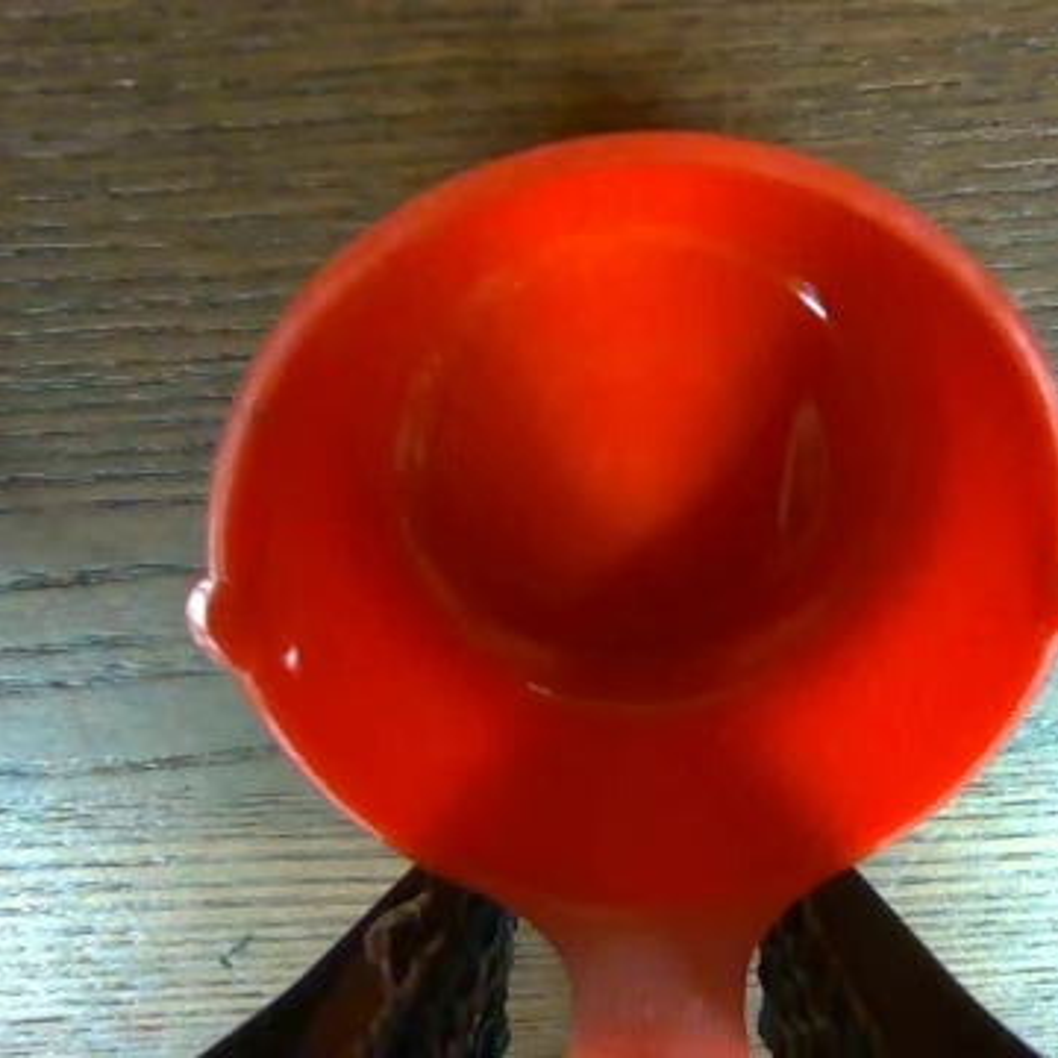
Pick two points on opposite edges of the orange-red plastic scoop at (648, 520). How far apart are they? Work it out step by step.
Physical span ≈ 6.4 cm
Edges: (386, 838), (906, 208)
Span in pixels = √((906 − 386)² + (838 − 208)²) = 817 px
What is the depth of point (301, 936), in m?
0.11
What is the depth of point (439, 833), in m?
0.08
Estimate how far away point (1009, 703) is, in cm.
7.6
